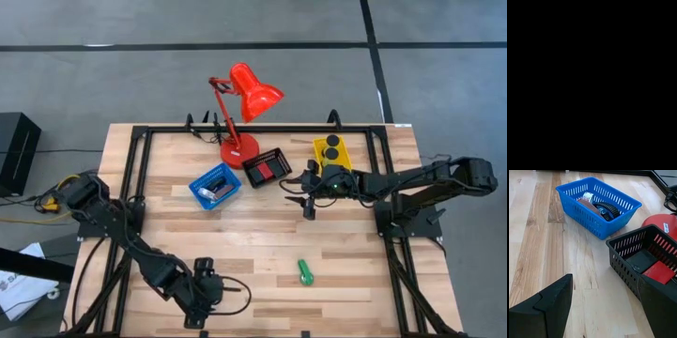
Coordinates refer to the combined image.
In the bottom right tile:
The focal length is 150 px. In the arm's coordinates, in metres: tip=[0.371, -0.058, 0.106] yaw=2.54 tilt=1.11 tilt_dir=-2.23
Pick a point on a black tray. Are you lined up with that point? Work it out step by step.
Black tray: pixel (640, 260)
Going straight down, the gripper lands at: (588, 331)
Offset right in the picture ≈ 0.089 m
Offset up in the picture ≈ 0.114 m
Picture right, in the arm's axes = (cos(yaw), sin(yaw)) = (cos(2.54), sin(2.54)) = (-0.824, 0.566)
Picture up, in the arm's axes = (-sin(yaw), cos(yaw)) = (-0.566, -0.824)
Move = offset right × picture right + offset up × picture up = 0.089 × (-0.824, 0.566) + 0.114 × (-0.566, -0.824) = (-0.138, -0.044) m
Target = tip + move = (0.371, -0.058) + (-0.138, -0.044) = (0.233, -0.102) m
Distance to move = √((-0.138)² + (-0.044)²) = 0.145 m
Lined up (within 0.02 m)? 0.145 ≥ 0.02, so no
